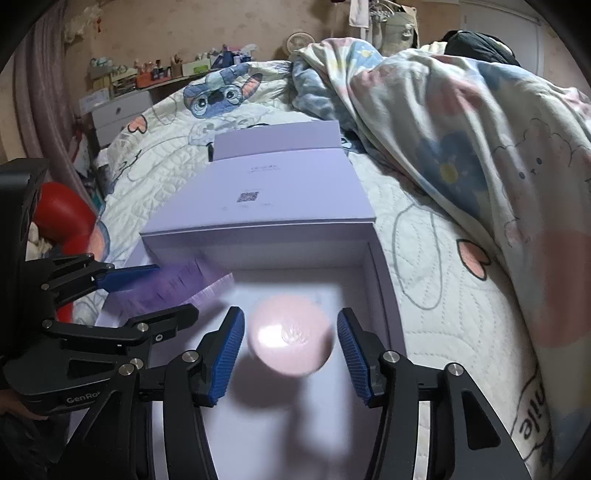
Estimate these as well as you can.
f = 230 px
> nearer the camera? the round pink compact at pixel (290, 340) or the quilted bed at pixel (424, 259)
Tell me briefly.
I'd say the round pink compact.
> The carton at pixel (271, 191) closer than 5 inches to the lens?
No
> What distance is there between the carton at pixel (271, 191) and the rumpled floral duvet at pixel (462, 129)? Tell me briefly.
That's roughly 10.5 inches.
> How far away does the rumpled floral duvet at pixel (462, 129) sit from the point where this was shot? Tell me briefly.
Roughly 8.0 inches from the viewpoint.
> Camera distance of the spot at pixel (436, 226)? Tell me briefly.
9.1 inches.
